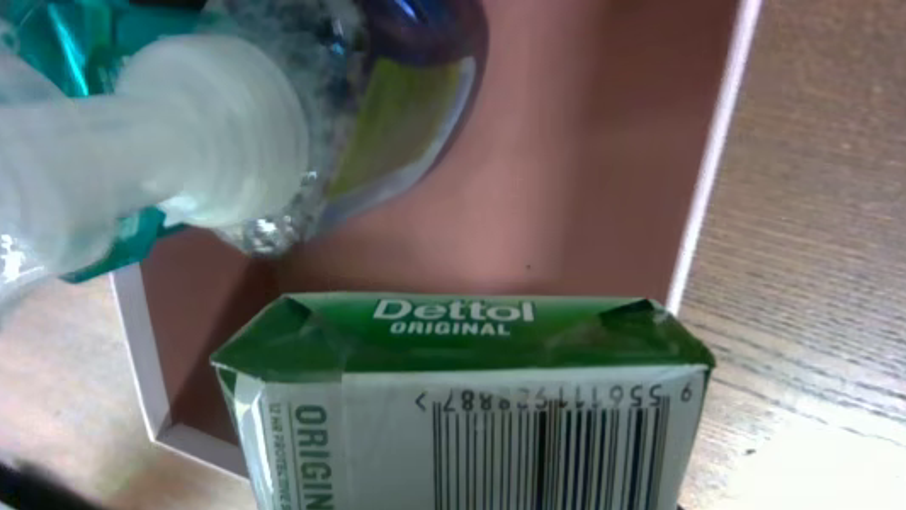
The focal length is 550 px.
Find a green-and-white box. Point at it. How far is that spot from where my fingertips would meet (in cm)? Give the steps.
Where the fingertips would meet: at (449, 506), depth ≈ 9.5 cm
Green-and-white box: at (468, 425), depth ≈ 5.8 cm
Forward = object depth - fingertip depth = 5.8 - 9.5 = -3.7 cm
Right of the fingertips ≈ 0.2 cm
Down from the fingertips ≈ -2.2 cm
Total distance = √(forward² + right² + down²) = √((-3.7)² + 0.2² + (-2.2)²) = 4.3 cm
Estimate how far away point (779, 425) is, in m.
0.23
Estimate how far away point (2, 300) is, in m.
0.10
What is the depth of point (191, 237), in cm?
23.9
